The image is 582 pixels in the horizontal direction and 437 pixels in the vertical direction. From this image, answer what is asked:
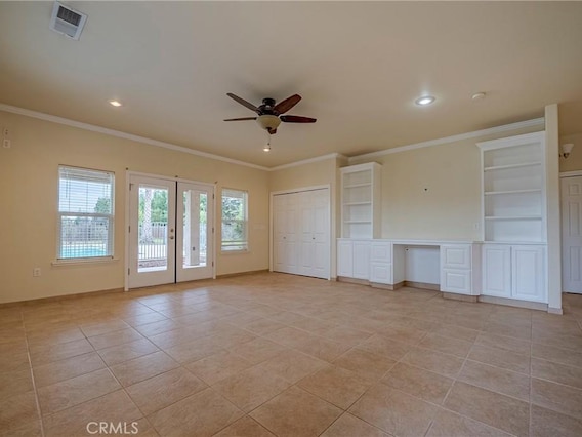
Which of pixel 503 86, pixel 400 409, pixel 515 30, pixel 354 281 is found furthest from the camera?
pixel 354 281

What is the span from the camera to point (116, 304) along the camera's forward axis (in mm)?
4252

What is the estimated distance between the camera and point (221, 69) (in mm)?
2986

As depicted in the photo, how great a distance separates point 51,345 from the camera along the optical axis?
2.75m

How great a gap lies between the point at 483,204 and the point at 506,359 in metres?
2.91

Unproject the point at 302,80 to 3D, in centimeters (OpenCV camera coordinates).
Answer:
(14, -159, 319)

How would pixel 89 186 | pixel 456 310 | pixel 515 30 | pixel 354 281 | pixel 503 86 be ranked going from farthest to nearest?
pixel 354 281 → pixel 89 186 → pixel 456 310 → pixel 503 86 → pixel 515 30

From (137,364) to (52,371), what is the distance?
621mm

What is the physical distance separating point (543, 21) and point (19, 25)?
439 centimetres

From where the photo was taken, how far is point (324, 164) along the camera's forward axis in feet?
21.4

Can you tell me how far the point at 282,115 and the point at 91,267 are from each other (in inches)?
160

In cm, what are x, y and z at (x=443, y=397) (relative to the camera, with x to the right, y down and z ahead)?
(105, 123, 188)

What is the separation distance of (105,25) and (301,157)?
4596 mm

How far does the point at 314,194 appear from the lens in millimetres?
6710

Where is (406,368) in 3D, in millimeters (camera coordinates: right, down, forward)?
(955, 1238, 2266)

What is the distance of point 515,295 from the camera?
407 cm

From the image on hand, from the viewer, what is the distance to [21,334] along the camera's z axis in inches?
118

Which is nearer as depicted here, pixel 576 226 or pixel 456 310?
pixel 456 310

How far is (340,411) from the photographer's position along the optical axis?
1740mm

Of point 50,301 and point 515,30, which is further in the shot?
point 50,301

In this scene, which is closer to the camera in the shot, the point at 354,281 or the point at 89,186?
the point at 89,186

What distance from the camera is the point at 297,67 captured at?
9.60 ft

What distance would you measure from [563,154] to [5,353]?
8.30m
